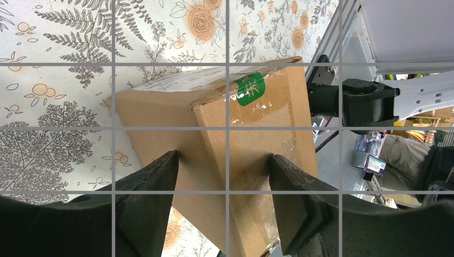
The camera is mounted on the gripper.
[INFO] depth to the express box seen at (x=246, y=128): 12.6 centimetres
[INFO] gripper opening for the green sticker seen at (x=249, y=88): 1.4 centimetres
